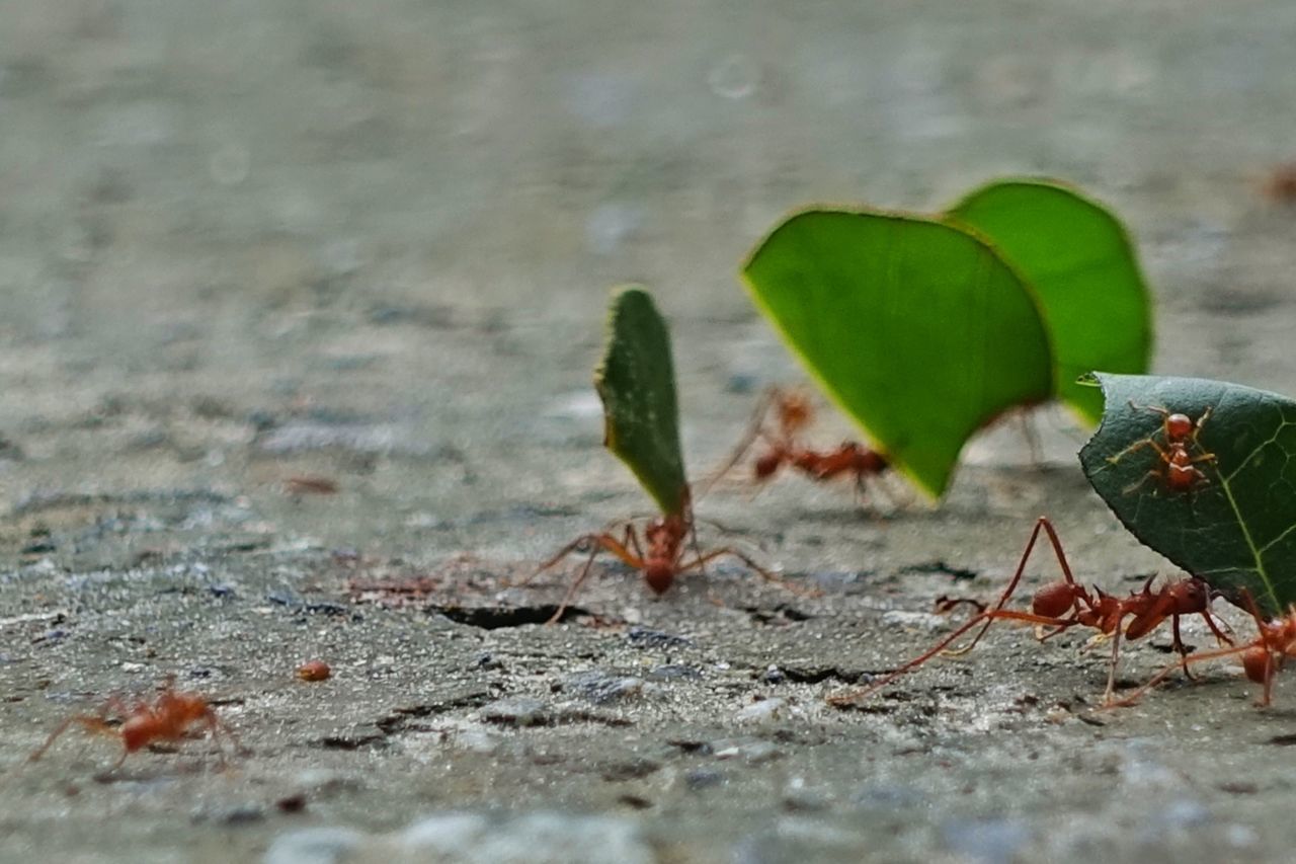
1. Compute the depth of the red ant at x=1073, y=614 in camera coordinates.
3 in
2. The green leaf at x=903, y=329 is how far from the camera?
4 in
